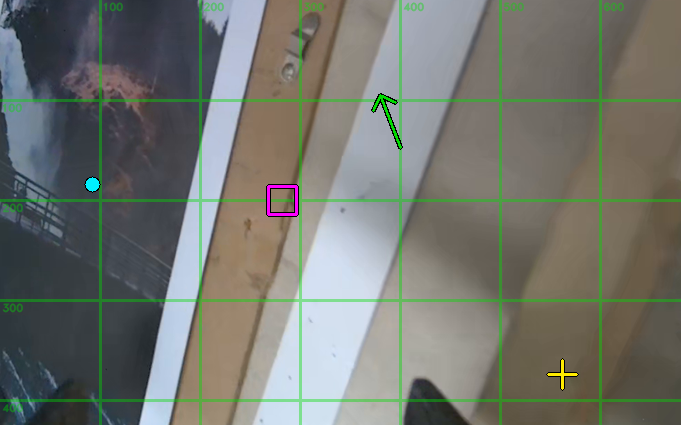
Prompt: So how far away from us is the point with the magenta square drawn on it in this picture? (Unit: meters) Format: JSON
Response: {"value_m": 0.158}

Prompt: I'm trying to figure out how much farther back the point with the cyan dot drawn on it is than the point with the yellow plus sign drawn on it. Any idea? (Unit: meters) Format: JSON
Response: {"value_m": 0.076}

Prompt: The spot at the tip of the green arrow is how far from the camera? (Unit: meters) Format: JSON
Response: {"value_m": 0.144}

